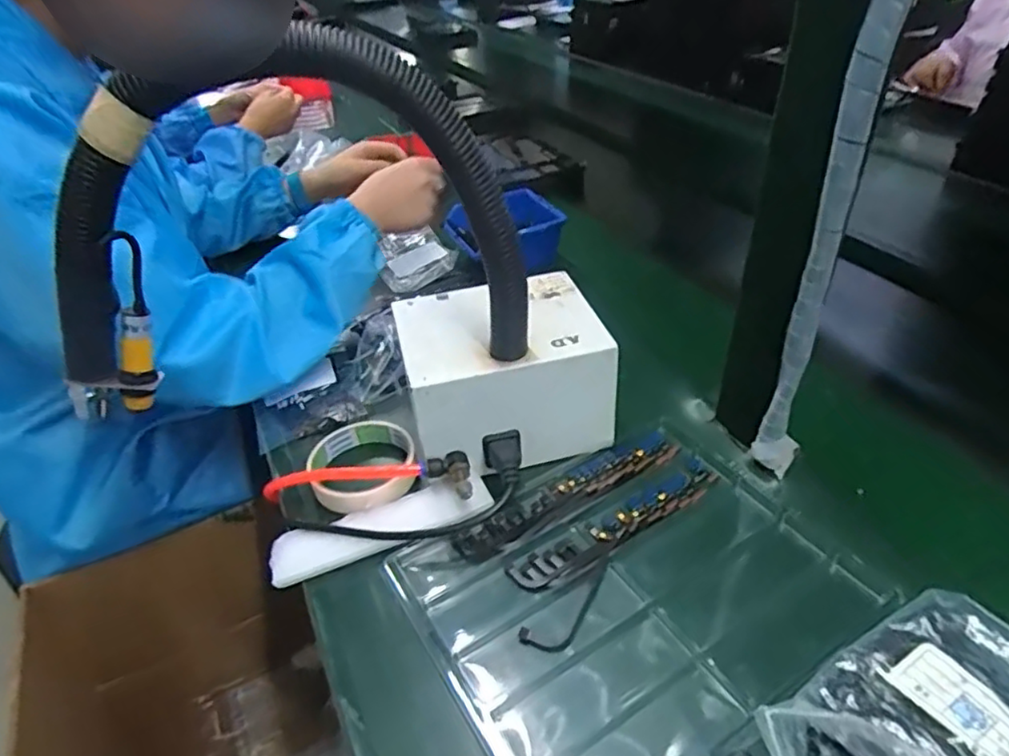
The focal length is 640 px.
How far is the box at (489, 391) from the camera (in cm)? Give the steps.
Edges: (409, 392), (619, 355)
Physical size ≈ 17.8 cm
Size in the image = √((619 - 409)² + (392 - 355)²) = 213 px
Depth = focal length × physical size / size in the image = 640 × 17.8 / 213 = 53.5 cm
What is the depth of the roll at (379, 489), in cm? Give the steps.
Edges: (306, 462), (415, 462)
Physical size ≈ 8.9 cm
Size in the image = 415 - 306 = 109 px
Depth = focal length × physical size / size in the image = 640 × 8.9 / 109 = 52.3 cm
